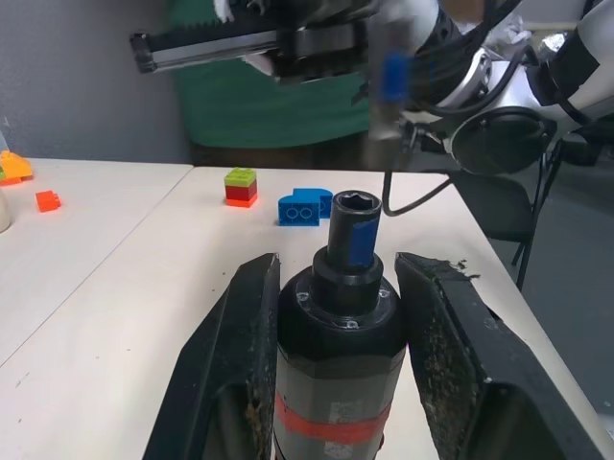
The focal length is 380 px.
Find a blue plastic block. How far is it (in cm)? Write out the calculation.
Position in the image: (299, 211)
Edge pixels: (278, 210), (318, 210)
Size in the image = 318 - 278 = 40 px
Actual size ≈ 4.5 cm
Distance = focal length × actual size / size in the image = 380 × 4.5 / 40 = 42.8 cm
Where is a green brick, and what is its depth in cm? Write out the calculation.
Position in the image: (240, 177)
Edge pixels: (225, 177), (255, 177)
Size in the image = 255 - 225 = 30 px
Actual size ≈ 3.7 cm
Distance = focal length × actual size / size in the image = 380 × 3.7 / 30 = 46.9 cm
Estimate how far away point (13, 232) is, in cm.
44.5
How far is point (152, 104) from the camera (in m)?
0.823
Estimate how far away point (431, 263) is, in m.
0.082
